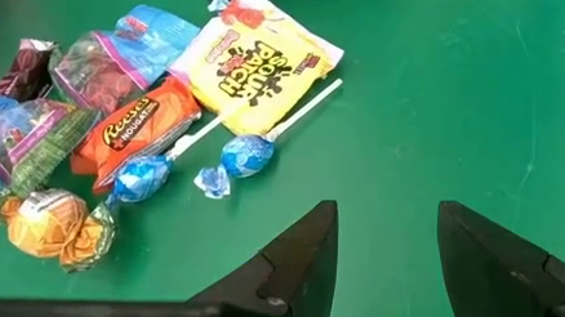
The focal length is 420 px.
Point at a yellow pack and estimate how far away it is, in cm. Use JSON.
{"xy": [254, 59], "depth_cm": 23.6}
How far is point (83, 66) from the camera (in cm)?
24.6
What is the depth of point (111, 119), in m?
0.216
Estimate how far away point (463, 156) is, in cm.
20.3
